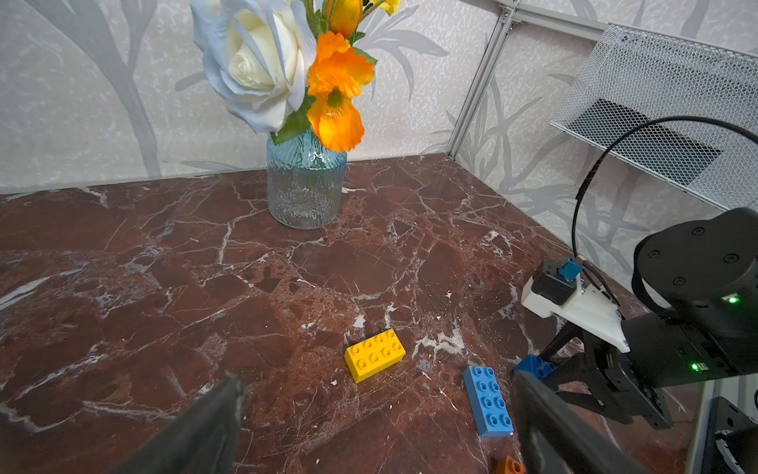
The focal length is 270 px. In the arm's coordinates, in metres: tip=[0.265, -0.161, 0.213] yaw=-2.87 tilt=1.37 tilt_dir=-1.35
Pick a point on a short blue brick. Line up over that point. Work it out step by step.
Short blue brick: pixel (485, 397)
Spot straight below the gripper: below the picture
Error right in the picture ≈ 0.170 m
Error up in the picture ≈ 0.084 m
Picture right, in the arm's axes = (cos(yaw), sin(yaw)) = (cos(-2.87), sin(-2.87)) = (-0.963, -0.268)
Picture up, in the arm's axes = (-sin(yaw), cos(yaw)) = (0.268, -0.963)
Move = error right × picture right + error up × picture up = 0.170 × (-0.963, -0.268) + 0.084 × (0.268, -0.963) = (-0.141, -0.126) m
Target = tip + move = (0.265, -0.161) + (-0.141, -0.126) = (0.124, -0.287) m
Length of the move = √((-0.141)² + (-0.126)²) = 0.189 m
Lined up to begin with (within 0.02 m)? 0.189 ≥ 0.02, so no
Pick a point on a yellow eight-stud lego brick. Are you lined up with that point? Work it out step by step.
Yellow eight-stud lego brick: pixel (380, 351)
Spot straight below the gripper: below the picture
Error right in the picture ≈ 0.050 m
Error up in the picture ≈ 0.119 m
Picture right, in the arm's axes = (cos(yaw), sin(yaw)) = (cos(-2.87), sin(-2.87)) = (-0.963, -0.268)
Picture up, in the arm's axes = (-sin(yaw), cos(yaw)) = (0.268, -0.963)
Move = error right × picture right + error up × picture up = 0.050 × (-0.963, -0.268) + 0.119 × (0.268, -0.963) = (-0.016, -0.128) m
Target = tip + move = (0.265, -0.161) + (-0.016, -0.128) = (0.249, -0.289) m
Length of the move = √((-0.016)² + (-0.128)²) = 0.129 m
Lined up (within 0.02 m)? 0.129 ≥ 0.02, so no
